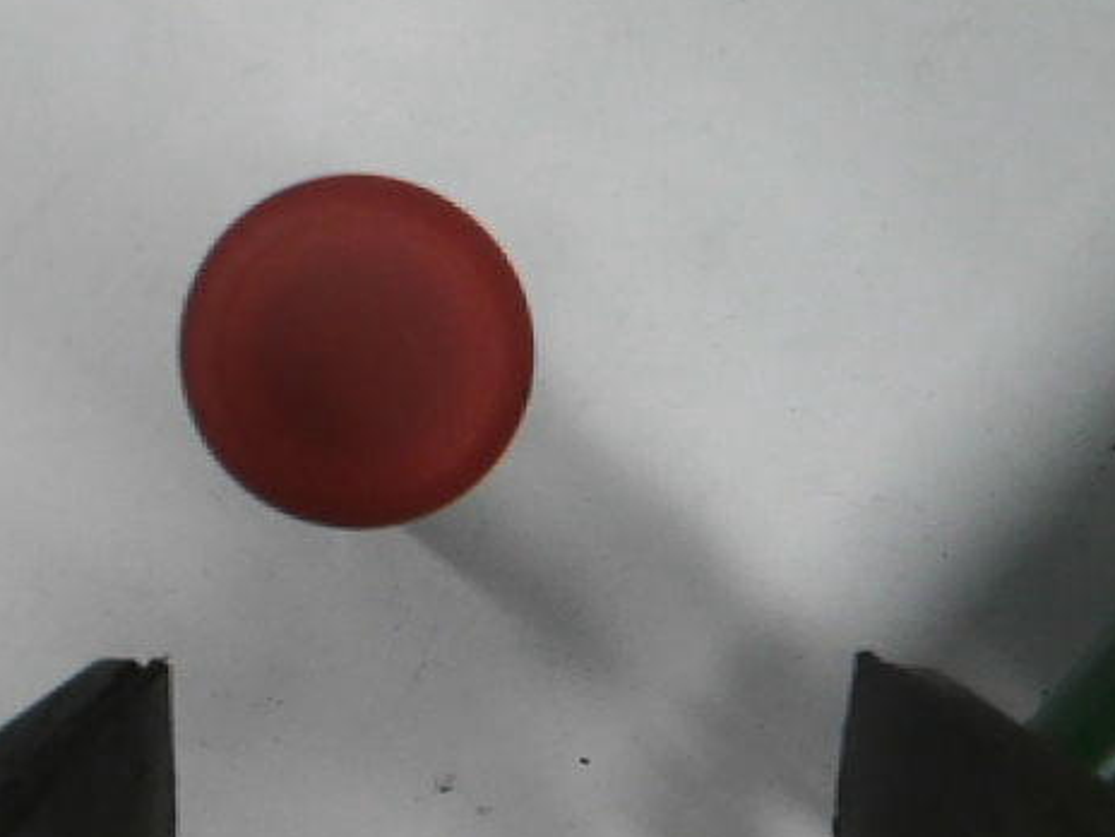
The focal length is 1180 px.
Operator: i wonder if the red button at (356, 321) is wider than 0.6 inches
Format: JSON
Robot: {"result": true}
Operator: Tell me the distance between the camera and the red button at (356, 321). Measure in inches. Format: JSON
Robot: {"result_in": 4.9}
